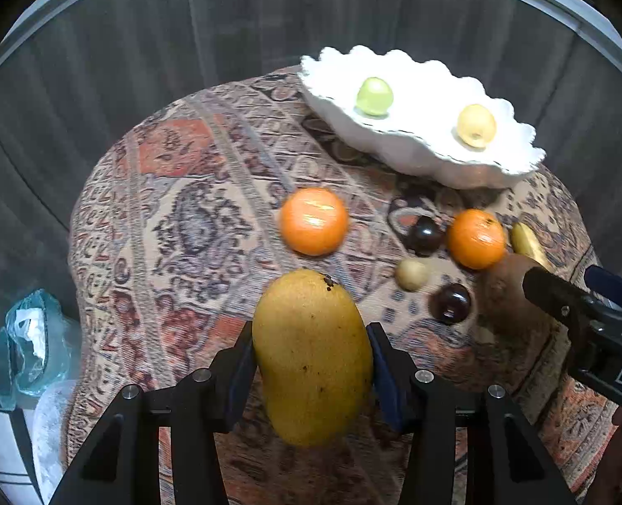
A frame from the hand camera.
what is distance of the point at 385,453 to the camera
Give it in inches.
Estimated at 4 in.
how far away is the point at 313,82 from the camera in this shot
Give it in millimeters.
Close to 223 mm.
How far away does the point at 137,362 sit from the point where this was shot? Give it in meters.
About 0.13 m from the camera.
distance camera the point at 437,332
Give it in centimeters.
Depth: 15 cm.
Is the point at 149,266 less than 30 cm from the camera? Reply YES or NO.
YES
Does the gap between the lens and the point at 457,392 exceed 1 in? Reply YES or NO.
YES
